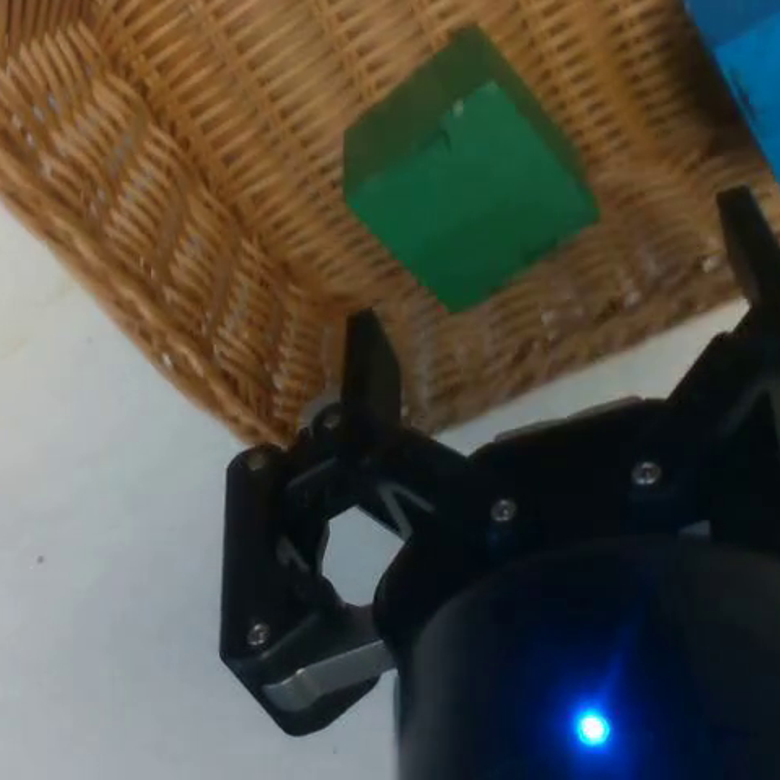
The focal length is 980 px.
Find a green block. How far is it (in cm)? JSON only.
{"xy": [462, 177], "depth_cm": 25.9}
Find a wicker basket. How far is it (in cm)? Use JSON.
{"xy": [160, 137], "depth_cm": 30.3}
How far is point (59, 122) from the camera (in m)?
0.276
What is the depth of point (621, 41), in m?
0.286
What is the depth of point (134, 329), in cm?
29.3
